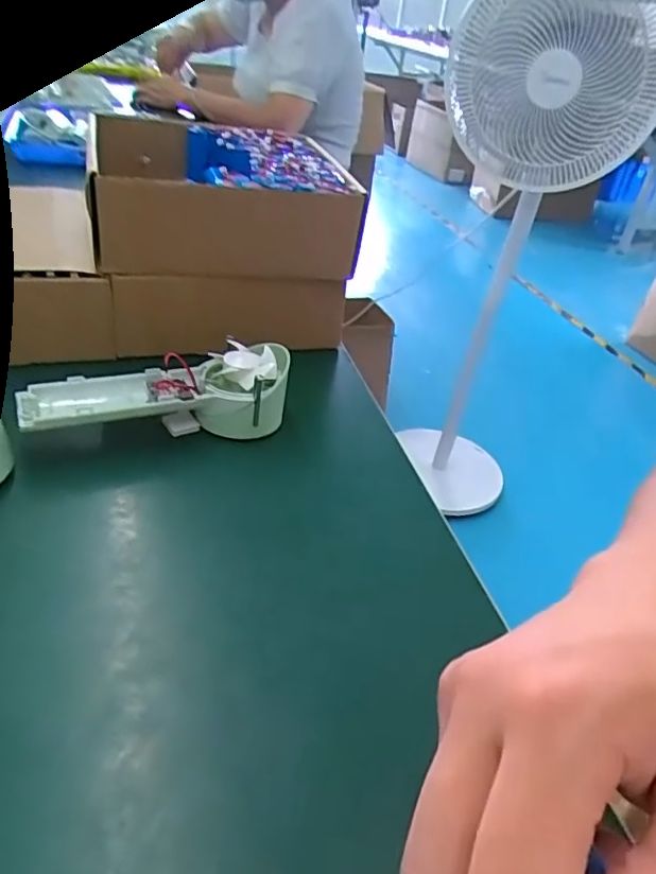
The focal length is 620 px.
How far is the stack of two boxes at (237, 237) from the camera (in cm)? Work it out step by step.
Edges: (87, 211), (365, 211)
True size ≈ 24.6 cm
Size in the image = 365 - 87 = 278 px
Distance from the camera = focal length × true size / size in the image = 620 × 24.6 / 278 = 54.9 cm
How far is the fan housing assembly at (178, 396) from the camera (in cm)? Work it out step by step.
Edges: (15, 393), (284, 405)
True size ≈ 18.3 cm
Size in the image = √((284 - 15)² + (405 - 393)²) = 269 px
Distance from the camera = focal length × true size / size in the image = 620 × 18.3 / 269 = 42.2 cm
